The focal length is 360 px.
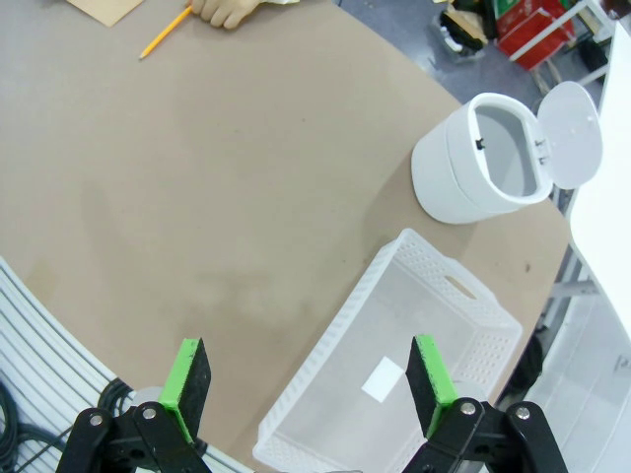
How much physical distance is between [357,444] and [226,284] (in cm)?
26.2

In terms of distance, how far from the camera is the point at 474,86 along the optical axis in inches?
64.50

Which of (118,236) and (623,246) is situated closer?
(118,236)

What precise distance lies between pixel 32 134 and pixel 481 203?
0.574m

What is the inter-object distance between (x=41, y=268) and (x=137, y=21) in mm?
366

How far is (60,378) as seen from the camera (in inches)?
17.64

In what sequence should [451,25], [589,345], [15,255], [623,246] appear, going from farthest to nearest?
1. [451,25]
2. [589,345]
3. [623,246]
4. [15,255]

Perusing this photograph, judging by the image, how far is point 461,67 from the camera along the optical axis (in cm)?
163.4

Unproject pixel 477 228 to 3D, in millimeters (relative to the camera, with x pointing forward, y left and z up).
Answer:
(487, -235, 25)

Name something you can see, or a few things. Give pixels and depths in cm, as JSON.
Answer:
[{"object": "white basket", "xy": [329, 341], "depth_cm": 36.3}, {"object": "open-lidded bin", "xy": [458, 171], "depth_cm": 37.1}]

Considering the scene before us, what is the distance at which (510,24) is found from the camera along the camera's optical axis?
1602mm

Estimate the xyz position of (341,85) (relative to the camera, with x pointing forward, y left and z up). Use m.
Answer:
(0.462, -0.035, 0.220)

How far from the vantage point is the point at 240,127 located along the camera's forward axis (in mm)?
421

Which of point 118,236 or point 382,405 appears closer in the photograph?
point 118,236

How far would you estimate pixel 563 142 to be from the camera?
1.058 ft

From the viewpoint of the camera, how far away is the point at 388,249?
0.377 meters

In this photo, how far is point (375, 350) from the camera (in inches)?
16.81

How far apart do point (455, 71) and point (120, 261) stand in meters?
1.820
